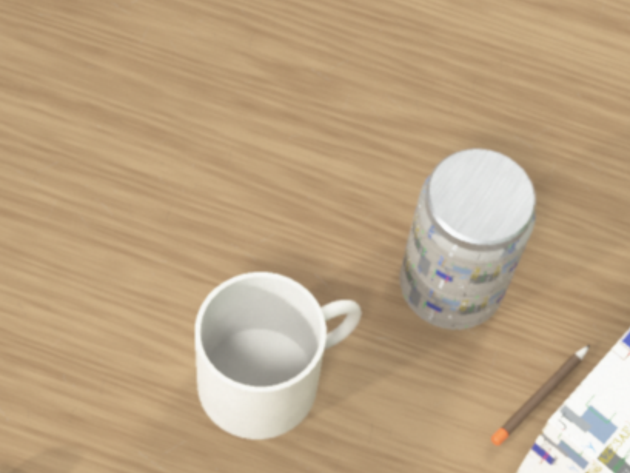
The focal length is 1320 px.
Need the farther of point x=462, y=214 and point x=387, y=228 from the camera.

point x=387, y=228

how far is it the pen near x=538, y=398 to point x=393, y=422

11.3 cm

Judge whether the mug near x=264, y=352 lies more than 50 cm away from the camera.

yes

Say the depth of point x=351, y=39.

116.4 cm

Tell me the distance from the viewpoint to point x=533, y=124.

113.3 cm

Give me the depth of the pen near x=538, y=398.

100.3 cm

